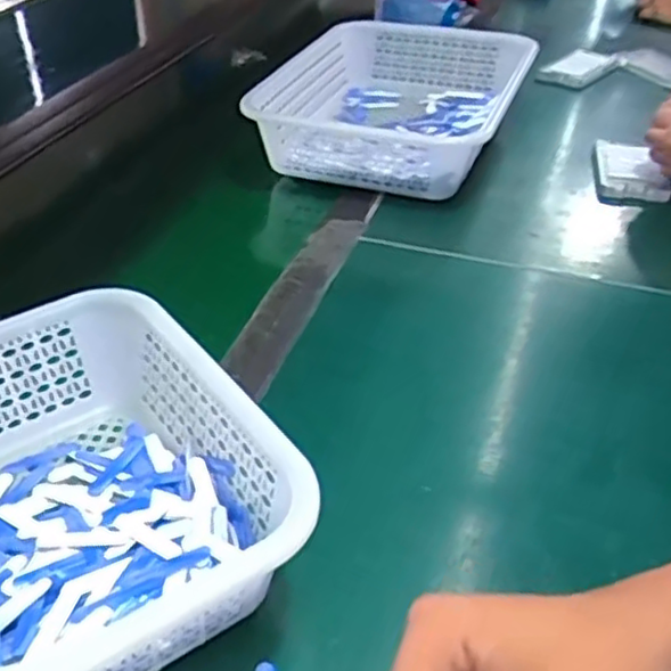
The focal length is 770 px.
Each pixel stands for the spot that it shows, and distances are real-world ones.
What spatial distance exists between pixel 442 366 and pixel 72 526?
296 mm

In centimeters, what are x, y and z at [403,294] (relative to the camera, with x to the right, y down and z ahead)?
(5.9, -3.6, 68.0)

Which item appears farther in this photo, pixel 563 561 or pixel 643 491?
pixel 643 491

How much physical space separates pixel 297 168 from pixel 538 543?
0.51m

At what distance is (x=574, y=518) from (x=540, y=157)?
0.54 metres

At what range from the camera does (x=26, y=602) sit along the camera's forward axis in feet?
1.27

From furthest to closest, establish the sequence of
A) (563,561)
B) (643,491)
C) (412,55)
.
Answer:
1. (412,55)
2. (643,491)
3. (563,561)

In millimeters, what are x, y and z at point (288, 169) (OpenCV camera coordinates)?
(-52, -185, 847)

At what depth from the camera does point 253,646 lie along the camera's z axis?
1.342ft

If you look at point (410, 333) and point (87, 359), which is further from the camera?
point (410, 333)

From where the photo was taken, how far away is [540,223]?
778 mm

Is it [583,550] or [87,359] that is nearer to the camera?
[583,550]

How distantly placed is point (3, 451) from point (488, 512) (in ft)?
1.06

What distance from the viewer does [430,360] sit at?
607 millimetres

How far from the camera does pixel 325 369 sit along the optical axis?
59.3 centimetres

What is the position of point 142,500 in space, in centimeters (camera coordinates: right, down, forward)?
(-11.7, 10.0, 46.5)

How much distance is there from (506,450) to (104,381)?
28.1 cm

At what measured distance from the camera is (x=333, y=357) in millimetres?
608

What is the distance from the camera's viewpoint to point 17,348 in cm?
50.5

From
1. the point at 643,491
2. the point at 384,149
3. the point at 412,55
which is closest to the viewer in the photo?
the point at 643,491

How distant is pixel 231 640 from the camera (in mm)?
412

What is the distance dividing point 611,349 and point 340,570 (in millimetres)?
305

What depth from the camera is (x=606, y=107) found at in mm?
1045
